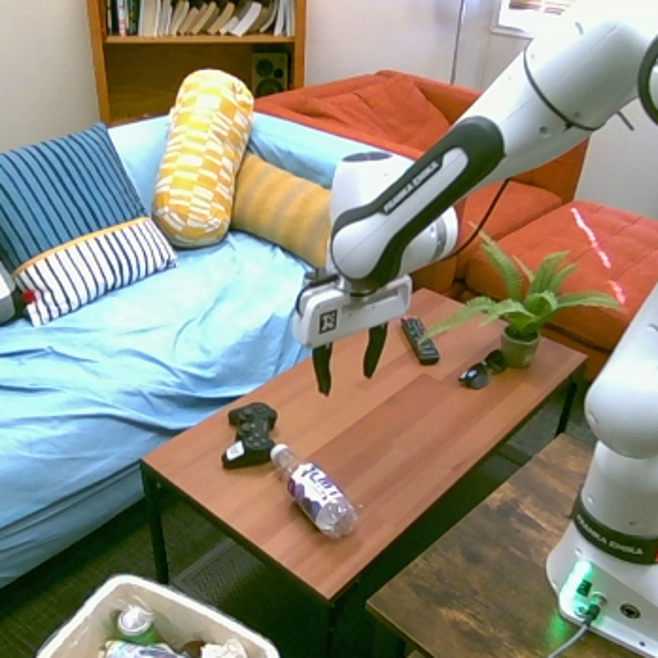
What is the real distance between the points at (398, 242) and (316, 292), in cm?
20.2
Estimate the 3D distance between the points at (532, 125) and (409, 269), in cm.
22.1
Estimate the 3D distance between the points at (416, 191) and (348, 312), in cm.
27.8
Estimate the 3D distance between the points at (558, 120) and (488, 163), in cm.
7.5
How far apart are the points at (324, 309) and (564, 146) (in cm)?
37.7
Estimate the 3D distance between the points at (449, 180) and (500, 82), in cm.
10.7
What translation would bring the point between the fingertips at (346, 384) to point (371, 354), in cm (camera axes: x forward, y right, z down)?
-0.6, 3.7, -4.6
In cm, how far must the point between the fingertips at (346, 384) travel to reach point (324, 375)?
6.7
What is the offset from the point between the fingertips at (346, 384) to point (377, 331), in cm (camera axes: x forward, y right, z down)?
-2.9, 4.3, -8.0
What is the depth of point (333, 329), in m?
1.055
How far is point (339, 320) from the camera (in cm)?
105.4
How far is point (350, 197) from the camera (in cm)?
96.1
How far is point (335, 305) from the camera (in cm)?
103.6
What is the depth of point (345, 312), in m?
1.058
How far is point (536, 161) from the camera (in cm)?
77.7
